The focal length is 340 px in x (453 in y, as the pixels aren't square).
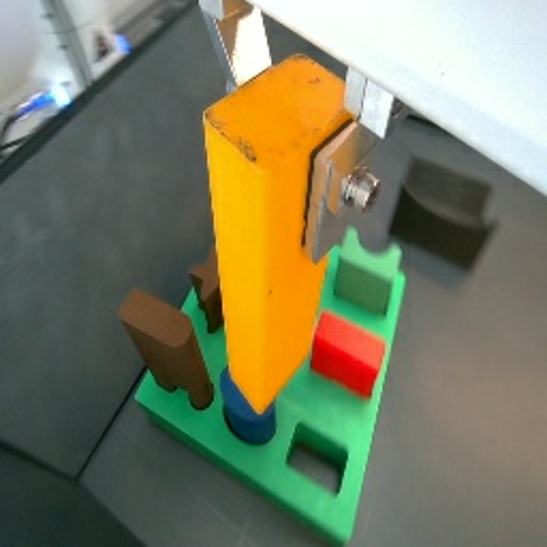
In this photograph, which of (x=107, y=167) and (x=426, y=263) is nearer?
(x=107, y=167)

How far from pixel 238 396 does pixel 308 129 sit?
0.210m

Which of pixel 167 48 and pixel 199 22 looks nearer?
pixel 167 48

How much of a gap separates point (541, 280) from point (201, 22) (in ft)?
1.810

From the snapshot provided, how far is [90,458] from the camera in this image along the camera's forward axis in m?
0.364

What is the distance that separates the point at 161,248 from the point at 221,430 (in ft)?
0.648

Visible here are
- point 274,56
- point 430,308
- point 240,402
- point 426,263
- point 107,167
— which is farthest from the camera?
point 274,56

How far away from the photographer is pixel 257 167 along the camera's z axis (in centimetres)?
10.8

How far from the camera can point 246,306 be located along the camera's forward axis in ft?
0.537

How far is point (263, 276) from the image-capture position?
14.0 cm

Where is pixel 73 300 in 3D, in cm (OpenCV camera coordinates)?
(-21.1, 2.0, 36.2)

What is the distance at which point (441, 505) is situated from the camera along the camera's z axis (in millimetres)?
332

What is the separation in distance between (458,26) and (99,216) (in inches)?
15.62

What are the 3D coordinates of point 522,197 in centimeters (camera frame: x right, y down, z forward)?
(39.9, -9.2, 51.7)

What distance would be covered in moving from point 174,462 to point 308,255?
0.957ft

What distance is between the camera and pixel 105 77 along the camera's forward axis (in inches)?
16.81

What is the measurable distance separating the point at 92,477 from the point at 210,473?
0.127 m

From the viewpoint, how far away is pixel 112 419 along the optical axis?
14.96 inches

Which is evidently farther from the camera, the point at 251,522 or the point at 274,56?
the point at 274,56

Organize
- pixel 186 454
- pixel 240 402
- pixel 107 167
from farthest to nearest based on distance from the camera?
pixel 107 167, pixel 186 454, pixel 240 402

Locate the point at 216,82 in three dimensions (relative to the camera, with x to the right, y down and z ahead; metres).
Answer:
(-0.076, -0.220, 0.505)

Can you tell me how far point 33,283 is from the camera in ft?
1.111

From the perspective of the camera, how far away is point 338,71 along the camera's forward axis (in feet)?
2.151
